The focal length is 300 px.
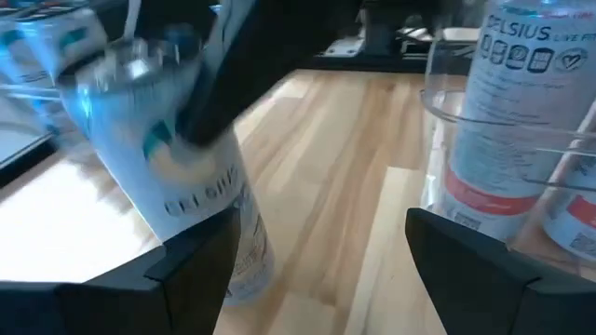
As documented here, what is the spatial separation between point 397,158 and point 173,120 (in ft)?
0.775

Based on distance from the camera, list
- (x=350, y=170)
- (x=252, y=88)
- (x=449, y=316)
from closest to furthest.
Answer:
(x=449, y=316)
(x=252, y=88)
(x=350, y=170)

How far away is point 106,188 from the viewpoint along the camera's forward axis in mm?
320

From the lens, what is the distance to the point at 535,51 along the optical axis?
13.0 centimetres

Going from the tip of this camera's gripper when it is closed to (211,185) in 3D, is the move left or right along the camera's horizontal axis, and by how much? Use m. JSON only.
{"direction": "left", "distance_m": 0.047}

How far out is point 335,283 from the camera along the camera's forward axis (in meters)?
0.207

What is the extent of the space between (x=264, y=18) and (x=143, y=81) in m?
0.043

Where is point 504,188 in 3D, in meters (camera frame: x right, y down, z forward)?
(0.119, 0.011, 0.174)

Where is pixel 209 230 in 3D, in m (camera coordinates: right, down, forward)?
(-0.025, 0.017, 0.084)

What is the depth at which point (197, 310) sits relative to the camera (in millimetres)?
73

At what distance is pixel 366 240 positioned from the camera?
0.229 m

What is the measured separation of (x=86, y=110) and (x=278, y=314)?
0.162 meters

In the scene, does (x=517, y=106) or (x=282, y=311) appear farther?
(x=282, y=311)

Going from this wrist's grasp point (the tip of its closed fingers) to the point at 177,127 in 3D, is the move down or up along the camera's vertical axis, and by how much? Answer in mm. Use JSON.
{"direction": "up", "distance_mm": 34}

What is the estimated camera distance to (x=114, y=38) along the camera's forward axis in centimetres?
28.6

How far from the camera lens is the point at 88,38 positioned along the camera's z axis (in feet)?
0.838

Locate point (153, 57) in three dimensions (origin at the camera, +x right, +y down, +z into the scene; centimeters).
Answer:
(-4.9, -3.8, 10.0)

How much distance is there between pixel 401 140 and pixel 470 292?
25.7 centimetres

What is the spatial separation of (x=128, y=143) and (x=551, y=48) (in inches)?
6.74

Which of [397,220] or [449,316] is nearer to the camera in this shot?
[449,316]

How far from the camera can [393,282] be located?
201mm

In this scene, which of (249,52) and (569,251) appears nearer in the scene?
(249,52)

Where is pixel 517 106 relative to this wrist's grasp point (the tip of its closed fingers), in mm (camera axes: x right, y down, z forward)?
(96, -50, 36)

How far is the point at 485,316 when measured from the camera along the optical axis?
0.226 ft

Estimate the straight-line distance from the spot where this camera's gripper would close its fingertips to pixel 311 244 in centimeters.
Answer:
12.9

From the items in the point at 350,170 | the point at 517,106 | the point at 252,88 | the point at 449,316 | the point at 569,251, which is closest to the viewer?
the point at 449,316

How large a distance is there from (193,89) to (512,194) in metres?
0.182
